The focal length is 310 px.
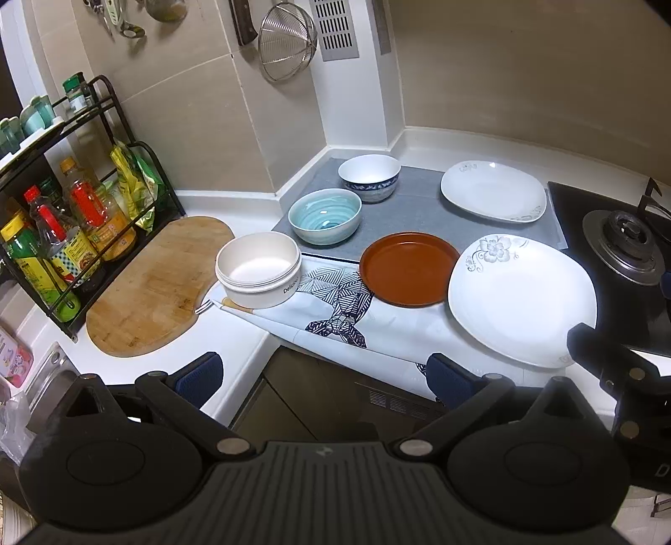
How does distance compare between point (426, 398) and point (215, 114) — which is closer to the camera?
point (426, 398)

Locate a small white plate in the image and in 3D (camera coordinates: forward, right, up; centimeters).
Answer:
(493, 197), at (51.9, 31.3, 15.1)

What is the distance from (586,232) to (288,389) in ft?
2.00

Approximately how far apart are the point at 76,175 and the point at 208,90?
1.110ft

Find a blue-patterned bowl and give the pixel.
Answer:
(369,178)

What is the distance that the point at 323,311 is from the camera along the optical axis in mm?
415

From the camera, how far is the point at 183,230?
0.64 meters

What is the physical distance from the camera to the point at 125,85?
49.6 centimetres

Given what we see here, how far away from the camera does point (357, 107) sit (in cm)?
60.2

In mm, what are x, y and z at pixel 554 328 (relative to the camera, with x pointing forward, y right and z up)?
(316, 288, -66)

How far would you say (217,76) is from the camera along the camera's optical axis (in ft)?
1.38

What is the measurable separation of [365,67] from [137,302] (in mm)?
637

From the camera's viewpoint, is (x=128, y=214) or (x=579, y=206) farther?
(x=128, y=214)

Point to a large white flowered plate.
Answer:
[522,298]

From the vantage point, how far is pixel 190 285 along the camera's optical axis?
0.50 m

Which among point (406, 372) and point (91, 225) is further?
point (91, 225)

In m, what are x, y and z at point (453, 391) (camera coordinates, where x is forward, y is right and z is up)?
(0.109, 0.049, -0.045)

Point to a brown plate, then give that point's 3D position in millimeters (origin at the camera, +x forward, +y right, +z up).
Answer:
[409, 268], at (443, 118, 12)

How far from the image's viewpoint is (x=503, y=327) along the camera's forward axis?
34.2 centimetres

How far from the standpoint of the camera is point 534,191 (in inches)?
19.19

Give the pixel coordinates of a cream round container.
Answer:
(257, 275)

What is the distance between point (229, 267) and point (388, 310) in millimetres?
247

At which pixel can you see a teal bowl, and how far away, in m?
(324, 216), 0.557 m
